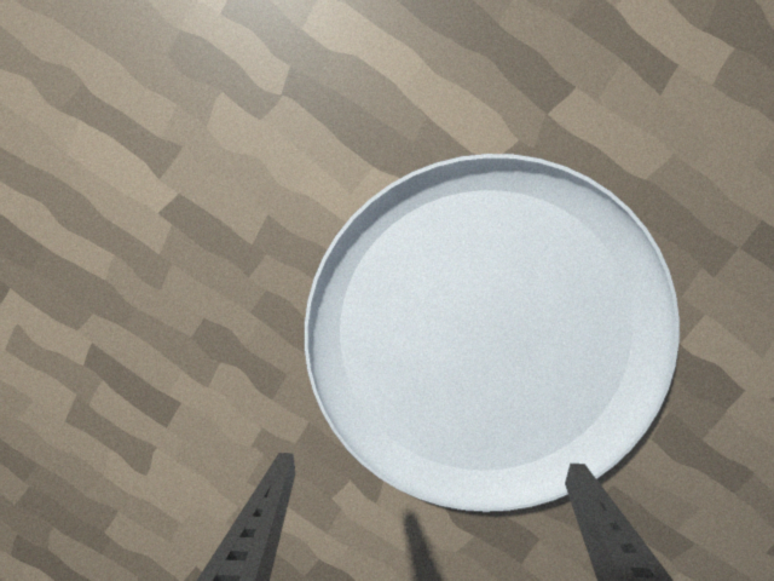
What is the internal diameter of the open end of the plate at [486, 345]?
6 inches
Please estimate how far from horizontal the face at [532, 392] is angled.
0°
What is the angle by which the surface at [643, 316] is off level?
27°
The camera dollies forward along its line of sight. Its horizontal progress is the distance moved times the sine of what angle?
11°
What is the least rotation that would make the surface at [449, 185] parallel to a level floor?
27°
